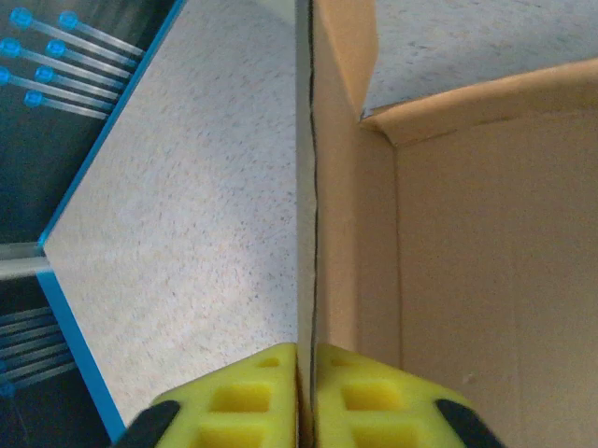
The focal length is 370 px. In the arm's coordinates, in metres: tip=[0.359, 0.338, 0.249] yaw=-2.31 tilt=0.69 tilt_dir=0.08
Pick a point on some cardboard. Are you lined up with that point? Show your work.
Cardboard: pixel (455, 251)
Going straight down, the gripper lands at: (452, 269)
Error right in the image: about 0.002 m
Error up in the image: about 0.014 m
Image right, in the arm's axes = (cos(yaw), sin(yaw)) = (cos(-2.31), sin(-2.31)) = (-0.674, -0.739)
Image up, in the arm's axes = (-sin(yaw), cos(yaw)) = (0.739, -0.674)
Move = error right * image right + error up * image up = 0.002 * (-0.674, -0.739) + 0.014 * (0.739, -0.674) = (0.009, -0.011) m
Goal = tip + move = (0.359, 0.338) + (0.009, -0.011) = (0.368, 0.327) m
Length of the move = sqrt(0.009^2 + (-0.011)^2) = 0.014 m
Lined up (within 0.02 m)? 0.014 < 0.02, so yes
